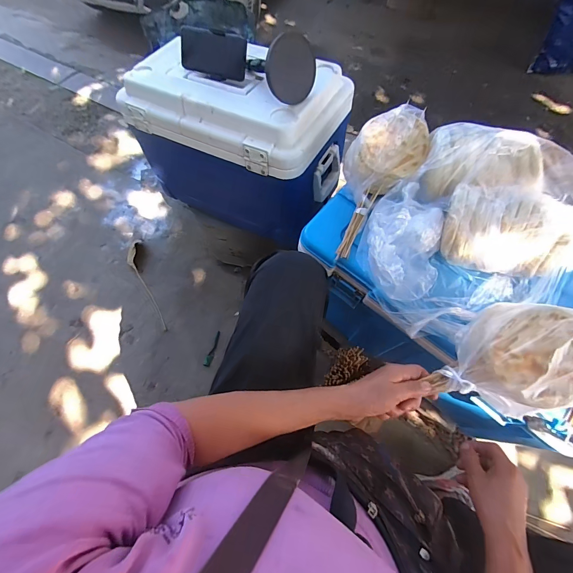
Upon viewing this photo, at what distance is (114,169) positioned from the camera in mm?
1371

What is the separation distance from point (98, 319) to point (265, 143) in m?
0.799

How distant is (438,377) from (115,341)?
36.63 inches

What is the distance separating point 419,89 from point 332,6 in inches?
28.22

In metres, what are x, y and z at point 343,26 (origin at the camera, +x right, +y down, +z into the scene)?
(0.330, -1.503, 1.856)

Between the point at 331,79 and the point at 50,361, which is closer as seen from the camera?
the point at 331,79

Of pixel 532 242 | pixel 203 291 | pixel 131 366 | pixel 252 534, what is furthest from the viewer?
pixel 203 291

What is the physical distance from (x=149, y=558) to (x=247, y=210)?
78.1 centimetres

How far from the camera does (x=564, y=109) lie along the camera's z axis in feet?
4.750

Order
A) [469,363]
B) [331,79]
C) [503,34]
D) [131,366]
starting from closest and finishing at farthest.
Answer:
[469,363] < [331,79] < [131,366] < [503,34]

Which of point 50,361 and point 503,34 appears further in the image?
point 503,34

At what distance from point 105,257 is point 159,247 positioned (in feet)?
0.671

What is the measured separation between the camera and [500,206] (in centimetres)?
46.1

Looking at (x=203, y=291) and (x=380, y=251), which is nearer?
(x=380, y=251)

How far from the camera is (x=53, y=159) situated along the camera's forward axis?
1.379 metres

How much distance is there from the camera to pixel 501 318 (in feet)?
1.301

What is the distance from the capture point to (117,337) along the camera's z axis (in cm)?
100.3

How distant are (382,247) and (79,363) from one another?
3.172 ft

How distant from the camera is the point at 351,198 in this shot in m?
0.597

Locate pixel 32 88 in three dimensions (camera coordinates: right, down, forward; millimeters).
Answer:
(-1314, -1026, 1661)

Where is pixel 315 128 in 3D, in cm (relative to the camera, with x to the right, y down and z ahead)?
(5.8, -32.3, 65.4)

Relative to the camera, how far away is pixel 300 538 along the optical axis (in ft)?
0.772

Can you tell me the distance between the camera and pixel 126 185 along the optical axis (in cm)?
131.4
